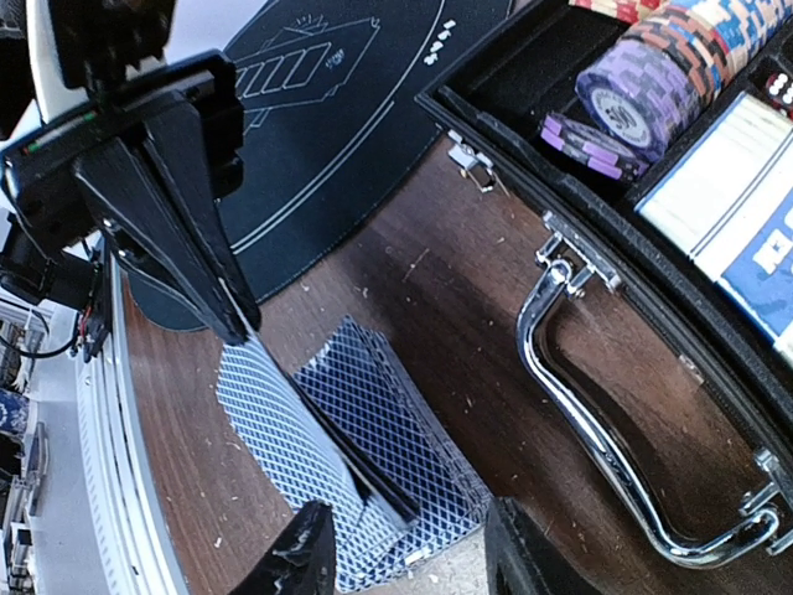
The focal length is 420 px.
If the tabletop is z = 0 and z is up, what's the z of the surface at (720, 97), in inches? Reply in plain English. It's 1.0 inches up.
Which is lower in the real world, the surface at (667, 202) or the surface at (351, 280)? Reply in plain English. The surface at (351, 280) is lower.
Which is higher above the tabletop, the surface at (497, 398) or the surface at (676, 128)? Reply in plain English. The surface at (676, 128) is higher.
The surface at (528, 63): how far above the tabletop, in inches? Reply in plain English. Its height is 0.7 inches.
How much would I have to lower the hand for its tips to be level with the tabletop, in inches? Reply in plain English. The tips are 2.1 inches up.
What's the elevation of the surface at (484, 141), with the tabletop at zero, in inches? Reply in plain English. It's 1.3 inches up.
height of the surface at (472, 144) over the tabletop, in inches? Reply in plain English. It's 1.3 inches up.
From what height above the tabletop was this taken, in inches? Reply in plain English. It's 5.6 inches up.
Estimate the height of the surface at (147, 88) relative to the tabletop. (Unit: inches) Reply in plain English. Its height is 4.7 inches.
